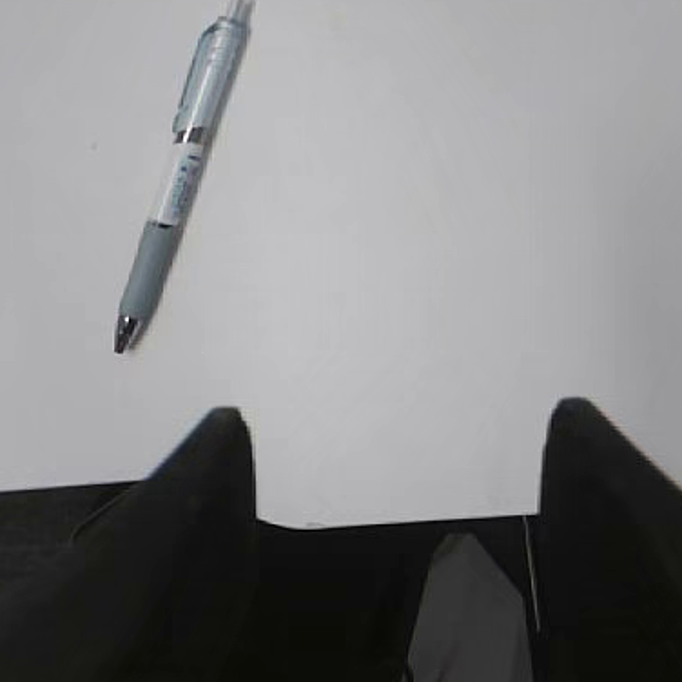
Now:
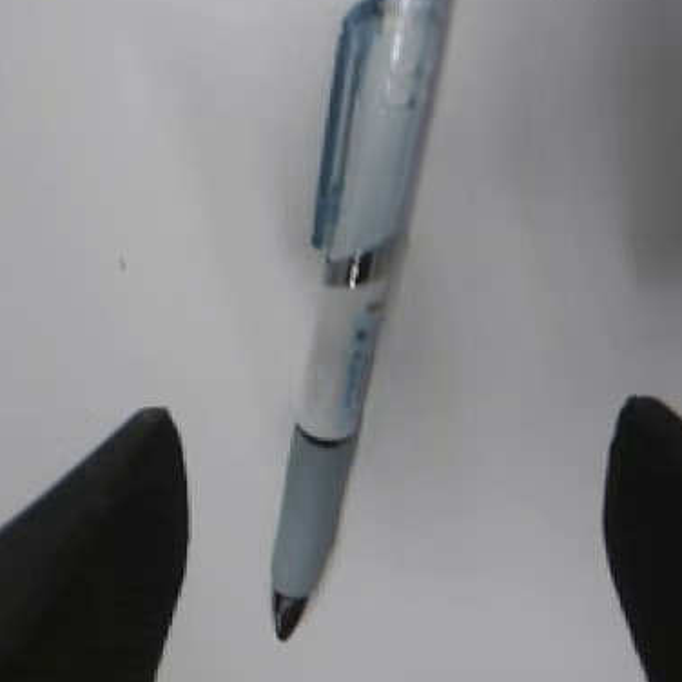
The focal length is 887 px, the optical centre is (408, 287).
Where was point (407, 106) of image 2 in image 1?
[219, 67]
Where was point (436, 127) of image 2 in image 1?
[232, 81]
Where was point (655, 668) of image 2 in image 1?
on the gripper
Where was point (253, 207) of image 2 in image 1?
[151, 109]
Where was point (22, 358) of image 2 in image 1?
[33, 174]
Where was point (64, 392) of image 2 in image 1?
[47, 195]
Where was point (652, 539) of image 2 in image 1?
on the gripper
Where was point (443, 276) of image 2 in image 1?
[229, 152]
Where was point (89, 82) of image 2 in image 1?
[95, 47]
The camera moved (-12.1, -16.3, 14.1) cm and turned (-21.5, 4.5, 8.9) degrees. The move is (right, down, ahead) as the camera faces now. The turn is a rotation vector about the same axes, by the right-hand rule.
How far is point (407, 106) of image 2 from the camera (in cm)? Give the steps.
Same point in image 1: (219, 67)
Lens distortion: small
Without the rotation = (219, 67) rotated by (21.5, -4.5, -8.9) degrees = (33, -305)
Parallax in y = -305 - 106 = -411 px
Pixels from centre = -305 - 287 = -592 px
Depth = (focal length × move down - pixels from centre × move ahead) / parallax = (887 × (-16.3) - (-592) × 14.1) / (-411) = (-14458.1 - (-8347.2)) / (-411) = -6110.9 / (-411) = 14.9 cm
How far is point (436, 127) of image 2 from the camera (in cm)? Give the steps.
Same point in image 1: (232, 81)
Lens distortion: small
Without the rotation = (232, 81) rotated by (21.5, -4.5, -8.9) degrees = (54, -288)
Parallax in y = -288 - 127 = -415 px
Pixels from centre = -288 - 287 = -575 px
Depth = (focal length × move down - pixels from centre × move ahead) / parallax = (887 × (-16.3) - (-575) × 14.1) / (-415) = (-14458.1 - (-8107.5)) / (-415) = -6350.6 / (-415) = 15.3 cm
